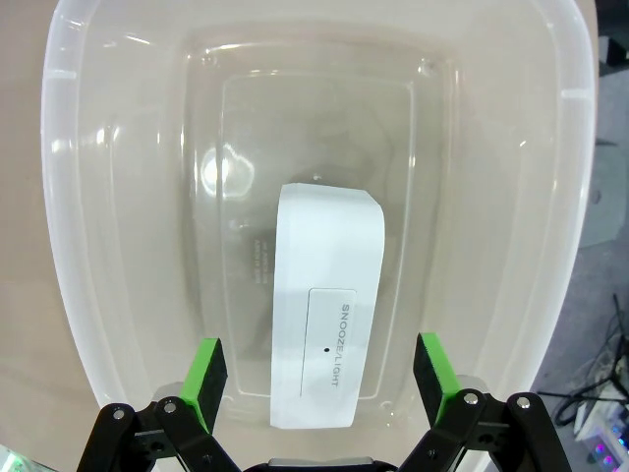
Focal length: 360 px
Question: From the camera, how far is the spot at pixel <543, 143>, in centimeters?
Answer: 12.2 cm

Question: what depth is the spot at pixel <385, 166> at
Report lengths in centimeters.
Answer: 21.1 cm

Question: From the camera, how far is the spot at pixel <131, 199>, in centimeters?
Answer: 21.8 cm

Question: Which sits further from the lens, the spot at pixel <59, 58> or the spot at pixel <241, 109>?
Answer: the spot at pixel <241, 109>

